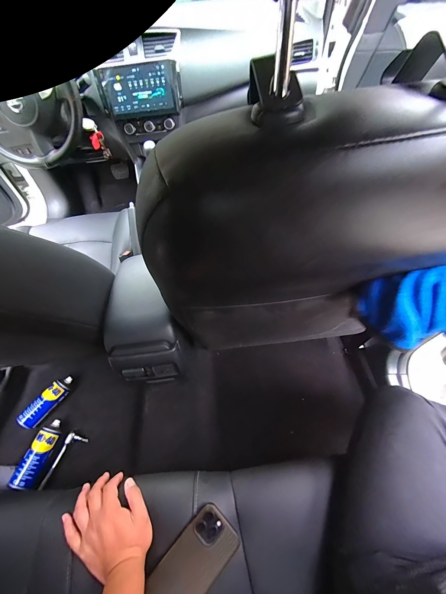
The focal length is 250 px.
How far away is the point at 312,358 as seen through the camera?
0.92m

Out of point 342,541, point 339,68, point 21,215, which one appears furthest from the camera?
point 21,215

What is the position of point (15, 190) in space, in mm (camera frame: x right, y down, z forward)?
(-1104, -567, 1318)

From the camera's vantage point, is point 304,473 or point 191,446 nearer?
point 304,473

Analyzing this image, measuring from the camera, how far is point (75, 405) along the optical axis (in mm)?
910

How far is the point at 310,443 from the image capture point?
0.79 metres

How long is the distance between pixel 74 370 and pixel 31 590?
2.060 ft

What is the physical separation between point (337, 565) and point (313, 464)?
14.6 cm

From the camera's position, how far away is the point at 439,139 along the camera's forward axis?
18.3 cm

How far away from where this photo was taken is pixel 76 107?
0.78 metres

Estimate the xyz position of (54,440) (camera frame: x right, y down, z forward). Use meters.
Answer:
(-0.559, 0.475, 0.820)

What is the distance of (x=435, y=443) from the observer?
416 mm

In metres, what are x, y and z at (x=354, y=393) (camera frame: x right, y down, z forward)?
(0.455, 0.333, 0.856)

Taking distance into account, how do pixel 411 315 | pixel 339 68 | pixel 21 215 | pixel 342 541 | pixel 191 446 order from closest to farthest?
pixel 411 315 → pixel 342 541 → pixel 191 446 → pixel 339 68 → pixel 21 215

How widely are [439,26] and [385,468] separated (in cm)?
120.8

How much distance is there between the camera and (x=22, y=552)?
44.4 cm

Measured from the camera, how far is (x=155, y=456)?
0.71 m

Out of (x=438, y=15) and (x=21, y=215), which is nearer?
(x=438, y=15)

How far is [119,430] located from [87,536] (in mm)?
430

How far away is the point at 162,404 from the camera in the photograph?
30.21 inches

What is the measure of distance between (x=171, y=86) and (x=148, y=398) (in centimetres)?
107.7

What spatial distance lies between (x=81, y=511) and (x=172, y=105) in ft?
3.81

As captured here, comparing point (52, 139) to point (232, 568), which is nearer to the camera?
point (232, 568)
